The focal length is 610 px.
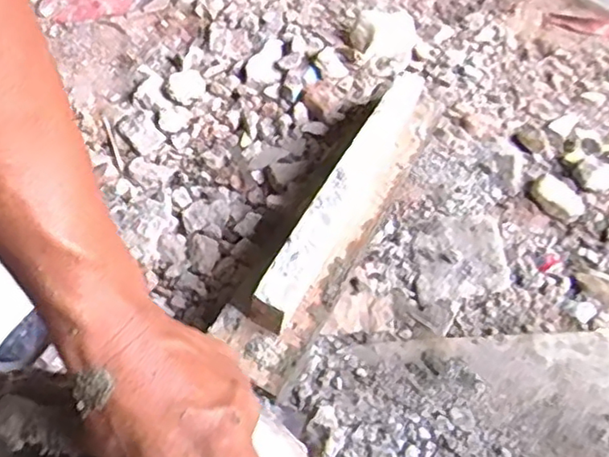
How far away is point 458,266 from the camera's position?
2.193 ft

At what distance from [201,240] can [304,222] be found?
155 mm

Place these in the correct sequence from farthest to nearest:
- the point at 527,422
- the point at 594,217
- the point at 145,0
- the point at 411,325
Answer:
the point at 145,0, the point at 594,217, the point at 411,325, the point at 527,422

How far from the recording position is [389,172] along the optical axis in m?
0.739

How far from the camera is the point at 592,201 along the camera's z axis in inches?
29.36

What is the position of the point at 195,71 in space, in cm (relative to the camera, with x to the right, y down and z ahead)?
(-16.7, -24.0, 92.1)

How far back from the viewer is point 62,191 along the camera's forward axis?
0.244 metres

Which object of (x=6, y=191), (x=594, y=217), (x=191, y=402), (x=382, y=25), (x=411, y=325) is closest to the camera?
(x=6, y=191)

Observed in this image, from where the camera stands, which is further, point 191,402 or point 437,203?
point 437,203

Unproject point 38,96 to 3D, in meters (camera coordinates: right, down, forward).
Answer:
(-0.104, -0.051, 0.233)

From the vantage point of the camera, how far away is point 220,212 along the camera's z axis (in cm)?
73.6

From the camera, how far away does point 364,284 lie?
0.664 m

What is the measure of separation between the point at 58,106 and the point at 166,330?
109 millimetres

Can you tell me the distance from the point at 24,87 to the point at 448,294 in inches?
20.14

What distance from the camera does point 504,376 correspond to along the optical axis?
590mm

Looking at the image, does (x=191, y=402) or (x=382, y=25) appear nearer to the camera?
(x=191, y=402)

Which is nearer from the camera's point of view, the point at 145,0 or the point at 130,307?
the point at 130,307

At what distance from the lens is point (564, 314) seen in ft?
2.065

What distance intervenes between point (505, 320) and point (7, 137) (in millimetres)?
524

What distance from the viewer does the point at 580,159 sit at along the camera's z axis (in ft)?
2.588

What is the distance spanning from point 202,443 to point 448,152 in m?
0.616

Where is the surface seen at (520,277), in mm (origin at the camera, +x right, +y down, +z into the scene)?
(229, 52, 659)

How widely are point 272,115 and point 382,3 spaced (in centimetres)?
32.3
